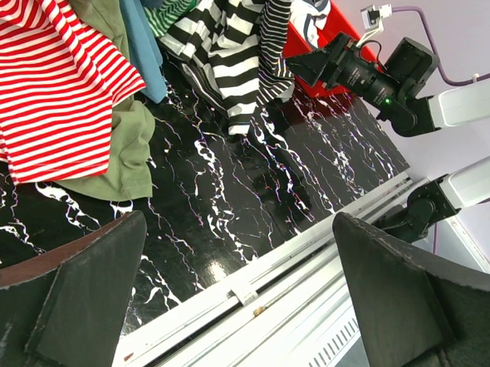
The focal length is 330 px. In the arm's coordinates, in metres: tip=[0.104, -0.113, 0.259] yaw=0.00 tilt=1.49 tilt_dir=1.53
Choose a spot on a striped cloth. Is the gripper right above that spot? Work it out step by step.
Striped cloth: pixel (56, 77)
Where the gripper would land: (121, 318)
Offset right in the image ≈ -0.134 m
Offset up in the image ≈ 0.208 m
Image right, in the arm's axes = (cos(yaw), sin(yaw)) = (cos(0.00), sin(0.00)) = (1.000, 0.000)
Image up, in the arm's axes = (-sin(yaw), cos(yaw)) = (0.000, 1.000)
Move = offset right × image right + offset up × image up = -0.134 × (1.000, 0.000) + 0.208 × (0.000, 1.000) = (-0.134, 0.208) m
Goal = tip + move = (0.104, -0.113) + (-0.134, 0.208) = (-0.030, 0.095) m
Length of the move = √((-0.134)² + 0.208²) = 0.247 m
Lined up (within 0.02 m)? 0.247 ≥ 0.02, so no
